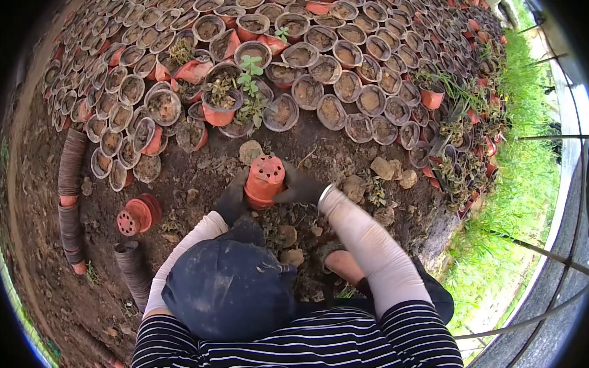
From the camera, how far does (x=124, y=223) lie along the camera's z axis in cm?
37.2

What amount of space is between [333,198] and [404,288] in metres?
0.219

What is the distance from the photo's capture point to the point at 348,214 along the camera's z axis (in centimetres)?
36.8

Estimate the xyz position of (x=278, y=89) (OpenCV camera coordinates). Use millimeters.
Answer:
(-47, -279, 542)

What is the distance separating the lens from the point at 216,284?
160 mm

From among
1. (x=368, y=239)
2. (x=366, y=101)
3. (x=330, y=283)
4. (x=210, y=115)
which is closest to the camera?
(x=368, y=239)

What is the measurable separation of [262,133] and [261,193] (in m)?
0.202

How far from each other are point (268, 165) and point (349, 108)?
1.144ft

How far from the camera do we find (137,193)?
0.501 meters

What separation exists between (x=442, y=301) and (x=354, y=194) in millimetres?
382

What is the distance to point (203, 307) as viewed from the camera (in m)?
0.147

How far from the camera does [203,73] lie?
0.424 meters

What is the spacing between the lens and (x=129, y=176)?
1.536 ft

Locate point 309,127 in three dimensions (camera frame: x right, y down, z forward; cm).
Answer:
(4.3, -16.8, 58.1)

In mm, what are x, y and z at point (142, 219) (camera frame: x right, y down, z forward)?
(-405, 89, 412)

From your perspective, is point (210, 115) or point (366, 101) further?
point (366, 101)

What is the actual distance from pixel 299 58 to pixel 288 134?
23.8cm

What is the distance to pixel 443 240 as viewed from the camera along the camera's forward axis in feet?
2.591

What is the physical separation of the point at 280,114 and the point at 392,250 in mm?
426

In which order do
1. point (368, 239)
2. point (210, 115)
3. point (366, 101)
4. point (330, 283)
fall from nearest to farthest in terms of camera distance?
1. point (368, 239)
2. point (210, 115)
3. point (366, 101)
4. point (330, 283)

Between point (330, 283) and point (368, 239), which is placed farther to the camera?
point (330, 283)

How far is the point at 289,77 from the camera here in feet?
1.647

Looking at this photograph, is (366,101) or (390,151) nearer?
(366,101)
